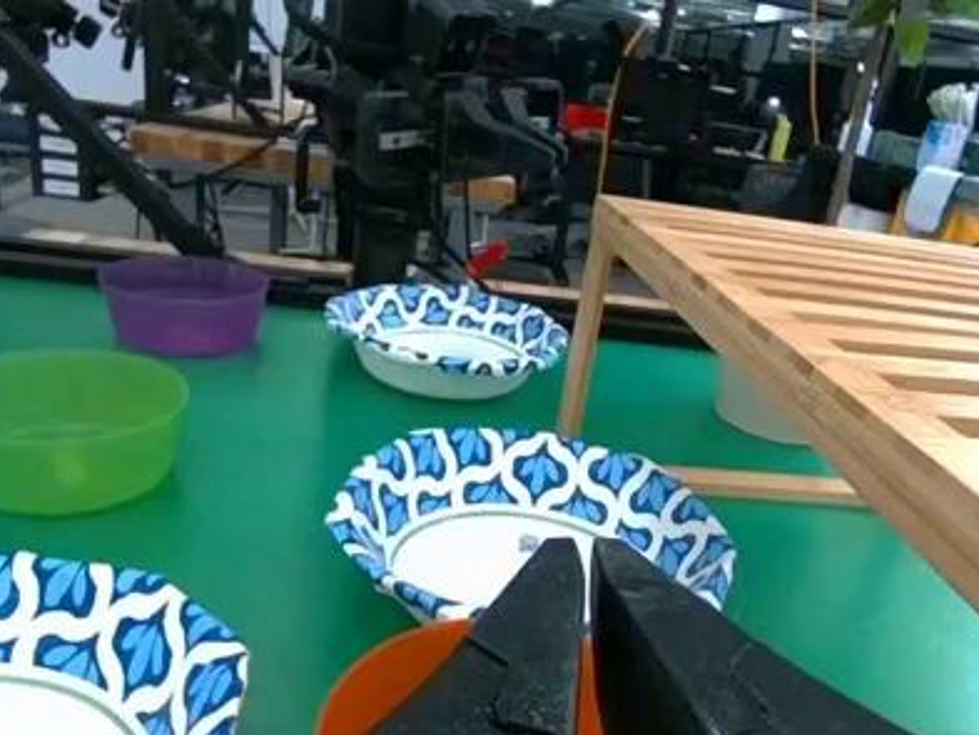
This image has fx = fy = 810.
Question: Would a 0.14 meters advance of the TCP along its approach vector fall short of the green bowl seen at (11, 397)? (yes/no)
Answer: Yes.

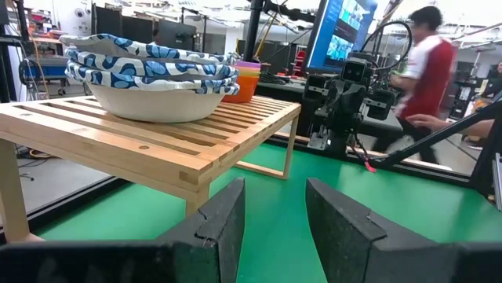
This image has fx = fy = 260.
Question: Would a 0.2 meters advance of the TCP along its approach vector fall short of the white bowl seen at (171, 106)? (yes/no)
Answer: No.

